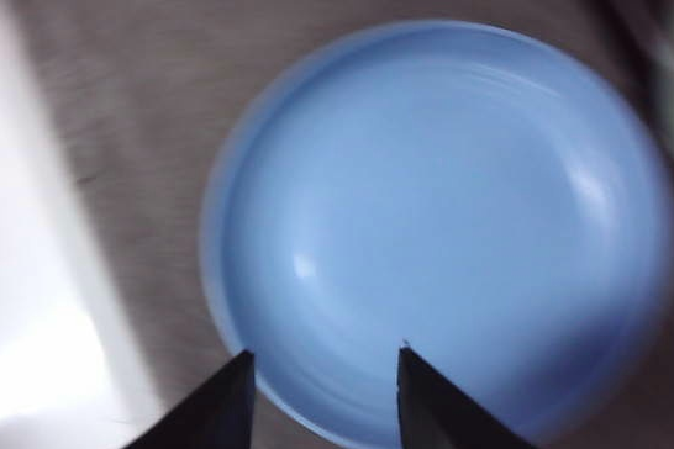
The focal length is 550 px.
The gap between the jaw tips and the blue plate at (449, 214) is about 15.7 centimeters.
